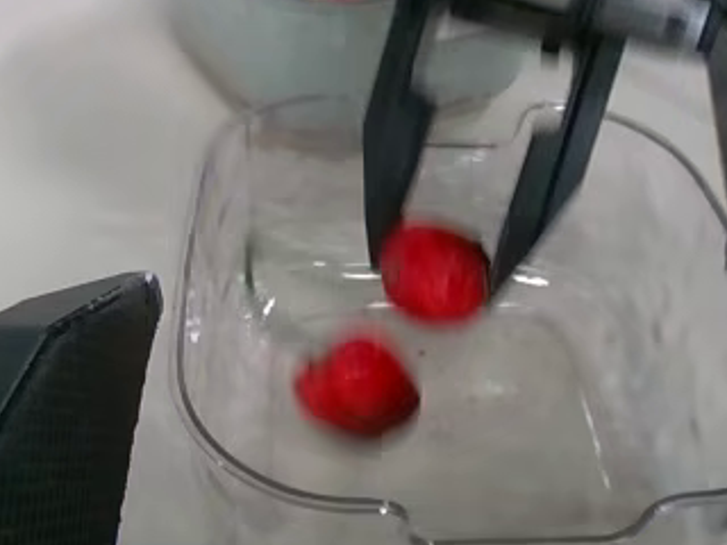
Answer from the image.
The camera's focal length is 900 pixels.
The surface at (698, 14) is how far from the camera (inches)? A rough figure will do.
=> In camera coordinates, the surface at (698, 14) has a depth of 7 inches.
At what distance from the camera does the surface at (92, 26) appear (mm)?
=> From the lens, the surface at (92, 26) is about 437 millimetres away.
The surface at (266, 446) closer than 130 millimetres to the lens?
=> Nope
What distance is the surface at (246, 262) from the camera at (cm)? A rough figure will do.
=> The surface at (246, 262) has a depth from the camera of 32 centimetres.
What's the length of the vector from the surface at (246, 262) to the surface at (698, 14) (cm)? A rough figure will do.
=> From the surface at (246, 262) to the surface at (698, 14) it is 19 centimetres.
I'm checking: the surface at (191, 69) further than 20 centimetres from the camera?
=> Yep
